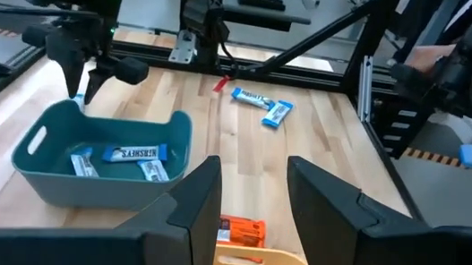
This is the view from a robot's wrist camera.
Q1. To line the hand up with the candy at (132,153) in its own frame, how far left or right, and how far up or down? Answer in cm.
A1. Left 16.0 cm, then down 14.8 cm.

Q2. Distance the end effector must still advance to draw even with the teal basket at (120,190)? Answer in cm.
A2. ~19.2 cm.

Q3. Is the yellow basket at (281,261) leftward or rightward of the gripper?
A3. Right.

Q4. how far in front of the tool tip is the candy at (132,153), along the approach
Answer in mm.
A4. ~301 mm.

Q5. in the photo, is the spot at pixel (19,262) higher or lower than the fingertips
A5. Lower.

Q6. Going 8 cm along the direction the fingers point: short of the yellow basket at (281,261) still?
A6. Yes.

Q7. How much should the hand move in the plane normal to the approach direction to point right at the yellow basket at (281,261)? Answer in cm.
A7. Right 4.2 cm, then down 17.9 cm.

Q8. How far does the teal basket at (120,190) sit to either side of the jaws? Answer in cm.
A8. Left 13.8 cm.

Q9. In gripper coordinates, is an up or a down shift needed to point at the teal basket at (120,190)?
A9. Down.

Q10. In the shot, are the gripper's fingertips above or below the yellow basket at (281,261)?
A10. Above.

